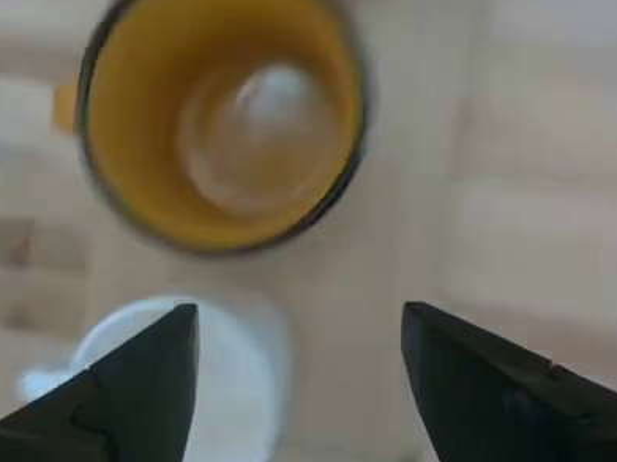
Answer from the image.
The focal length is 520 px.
Question: Is the yellow-orange mug at (224, 104) within 0.021 m of the gripper's line of approach?
Options: Yes | No
Answer: No

Question: fingertips to the yellow-orange mug at (224, 104), forward component along the gripper's axis only?
Options: 0.202 m | 0.284 m
Answer: 0.202 m

